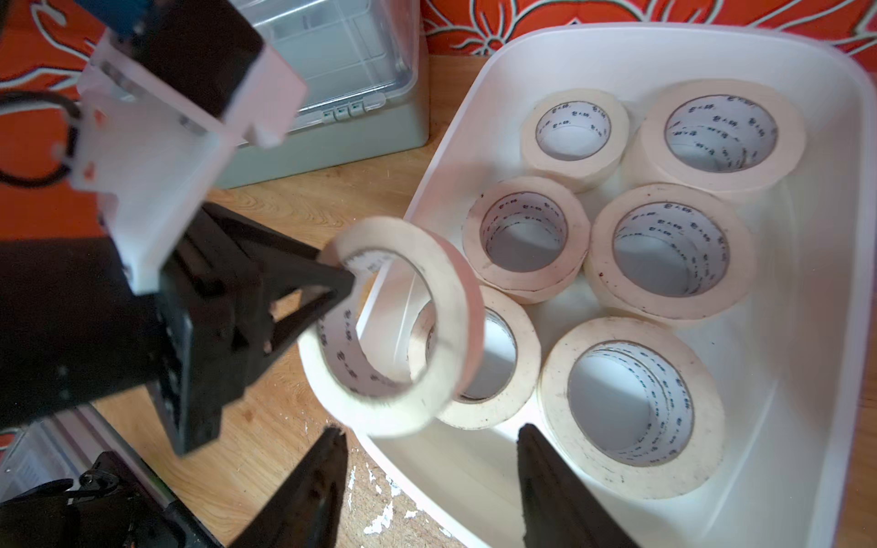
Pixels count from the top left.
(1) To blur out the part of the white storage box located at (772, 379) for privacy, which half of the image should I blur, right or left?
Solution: Right.
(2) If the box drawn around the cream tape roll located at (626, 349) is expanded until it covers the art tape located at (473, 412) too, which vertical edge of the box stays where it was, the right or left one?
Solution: Right.
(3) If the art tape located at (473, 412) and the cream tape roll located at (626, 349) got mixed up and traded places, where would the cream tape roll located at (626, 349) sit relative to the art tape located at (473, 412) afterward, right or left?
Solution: Left.
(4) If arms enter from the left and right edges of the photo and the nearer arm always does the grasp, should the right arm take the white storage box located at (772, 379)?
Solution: Yes.
